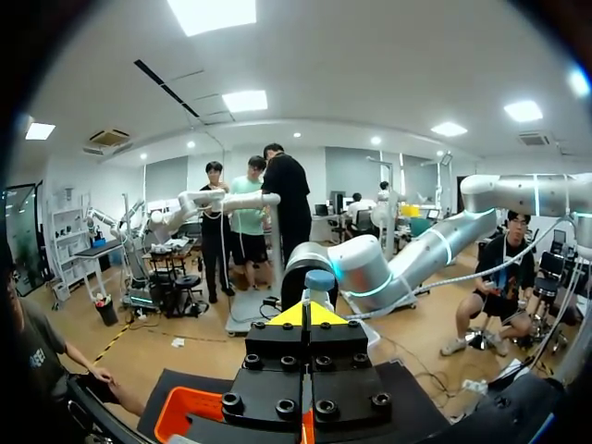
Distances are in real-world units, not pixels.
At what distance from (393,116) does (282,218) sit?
2833 mm

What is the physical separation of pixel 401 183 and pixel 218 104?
514.6 cm

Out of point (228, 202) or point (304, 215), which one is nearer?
point (228, 202)

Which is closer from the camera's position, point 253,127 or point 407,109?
point 407,109

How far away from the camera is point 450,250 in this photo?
1.193ft

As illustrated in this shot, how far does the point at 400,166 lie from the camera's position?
521.6 centimetres

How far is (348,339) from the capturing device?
0.257 ft

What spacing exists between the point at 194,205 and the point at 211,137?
3040mm

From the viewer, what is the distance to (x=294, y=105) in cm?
261.0

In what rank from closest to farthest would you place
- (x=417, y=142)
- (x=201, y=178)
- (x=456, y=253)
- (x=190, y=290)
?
(x=456, y=253), (x=190, y=290), (x=417, y=142), (x=201, y=178)

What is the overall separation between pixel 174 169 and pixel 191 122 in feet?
7.945

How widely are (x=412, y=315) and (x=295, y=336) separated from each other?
2175mm

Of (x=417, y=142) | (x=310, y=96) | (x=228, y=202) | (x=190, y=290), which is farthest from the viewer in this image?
(x=417, y=142)

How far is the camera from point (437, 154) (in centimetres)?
448.8

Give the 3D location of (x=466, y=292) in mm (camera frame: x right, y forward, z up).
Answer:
(2251, 1938, -858)

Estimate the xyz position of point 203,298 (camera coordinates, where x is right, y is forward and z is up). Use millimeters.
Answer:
(-1309, 2184, -866)

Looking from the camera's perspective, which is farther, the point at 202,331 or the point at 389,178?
the point at 389,178

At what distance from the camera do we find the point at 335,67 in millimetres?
1567

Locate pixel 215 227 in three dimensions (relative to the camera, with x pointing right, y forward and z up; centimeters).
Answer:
(-101.0, 205.5, 4.6)

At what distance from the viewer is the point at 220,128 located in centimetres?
294.4

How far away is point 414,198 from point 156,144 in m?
6.816

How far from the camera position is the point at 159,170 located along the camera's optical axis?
4.285 meters

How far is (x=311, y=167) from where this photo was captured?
5050 mm
